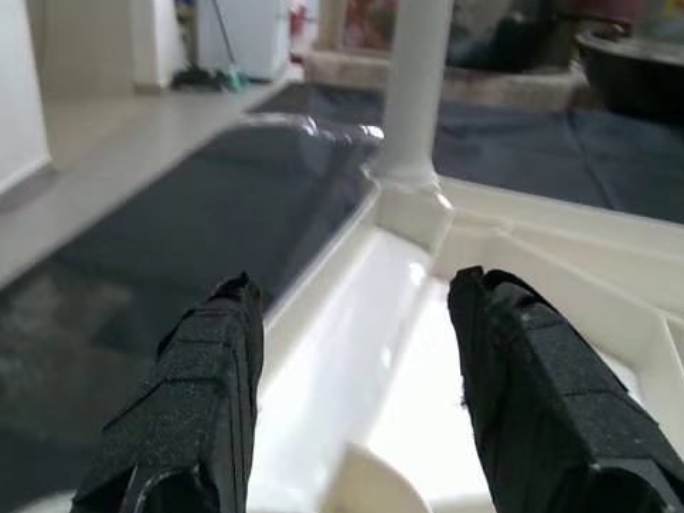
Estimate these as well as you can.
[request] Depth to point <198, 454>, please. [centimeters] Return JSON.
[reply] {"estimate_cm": 6.1}
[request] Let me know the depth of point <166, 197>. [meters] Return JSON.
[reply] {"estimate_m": 0.427}
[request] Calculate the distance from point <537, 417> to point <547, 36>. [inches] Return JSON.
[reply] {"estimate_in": 46.0}
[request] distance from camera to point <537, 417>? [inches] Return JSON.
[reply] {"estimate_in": 2.8}
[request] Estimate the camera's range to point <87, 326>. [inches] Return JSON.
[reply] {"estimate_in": 11.1}
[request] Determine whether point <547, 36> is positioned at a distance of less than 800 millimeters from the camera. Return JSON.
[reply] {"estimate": false}
